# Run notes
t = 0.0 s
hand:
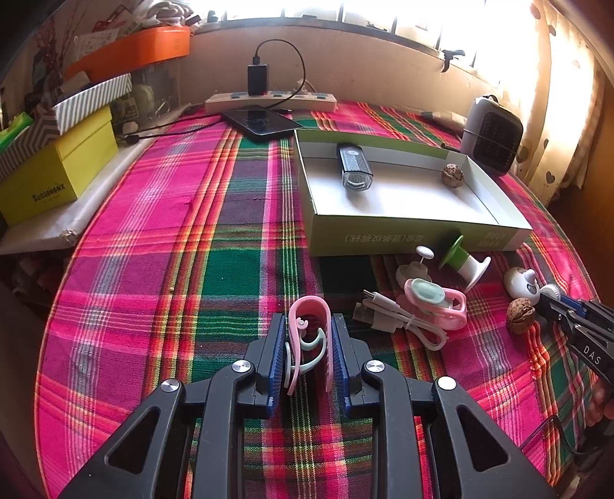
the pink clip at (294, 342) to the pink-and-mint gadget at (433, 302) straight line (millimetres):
80
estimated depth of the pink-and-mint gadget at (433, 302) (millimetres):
119
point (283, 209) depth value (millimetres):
188
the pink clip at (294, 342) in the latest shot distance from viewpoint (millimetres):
105
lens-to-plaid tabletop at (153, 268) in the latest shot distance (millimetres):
142
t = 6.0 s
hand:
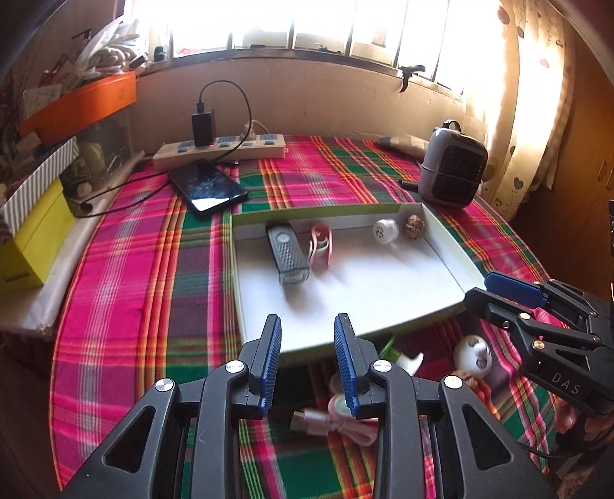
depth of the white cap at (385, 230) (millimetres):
251
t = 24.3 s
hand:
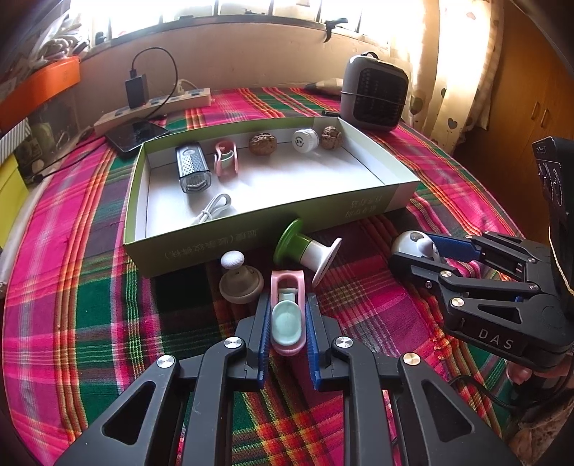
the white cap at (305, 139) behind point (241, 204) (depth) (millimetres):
48
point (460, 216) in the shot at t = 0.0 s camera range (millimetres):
210
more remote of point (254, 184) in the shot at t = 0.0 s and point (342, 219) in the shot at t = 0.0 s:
point (254, 184) in the shot at t = 0.0 s
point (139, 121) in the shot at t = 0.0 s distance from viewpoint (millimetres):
321
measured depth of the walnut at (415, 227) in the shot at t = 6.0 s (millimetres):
261
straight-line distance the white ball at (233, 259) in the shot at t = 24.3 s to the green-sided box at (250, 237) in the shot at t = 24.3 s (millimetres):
28
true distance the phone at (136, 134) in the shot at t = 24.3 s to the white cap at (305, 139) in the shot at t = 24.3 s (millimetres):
252
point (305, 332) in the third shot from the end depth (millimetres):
115
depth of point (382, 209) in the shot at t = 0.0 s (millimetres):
198
